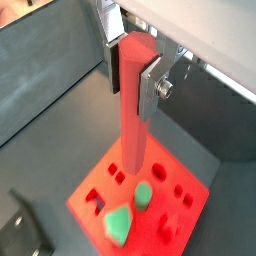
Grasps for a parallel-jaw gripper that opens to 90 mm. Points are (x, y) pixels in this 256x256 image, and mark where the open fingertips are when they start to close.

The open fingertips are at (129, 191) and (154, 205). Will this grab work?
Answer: Yes

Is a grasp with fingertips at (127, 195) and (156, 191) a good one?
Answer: Yes

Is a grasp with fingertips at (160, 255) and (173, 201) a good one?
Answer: Yes

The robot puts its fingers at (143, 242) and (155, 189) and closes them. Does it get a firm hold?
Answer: No

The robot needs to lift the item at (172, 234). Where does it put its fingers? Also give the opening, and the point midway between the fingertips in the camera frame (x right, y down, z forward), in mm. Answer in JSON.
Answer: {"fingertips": [[155, 221], [178, 232]], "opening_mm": 45, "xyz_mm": [82, 146, 304]}

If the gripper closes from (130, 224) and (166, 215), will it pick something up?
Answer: No

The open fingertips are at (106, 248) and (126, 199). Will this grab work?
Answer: Yes

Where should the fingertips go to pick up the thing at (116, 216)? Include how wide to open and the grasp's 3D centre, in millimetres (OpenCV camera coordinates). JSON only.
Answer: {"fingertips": [[100, 233], [137, 223]], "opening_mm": 62, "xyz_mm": [-10, 125, 256]}

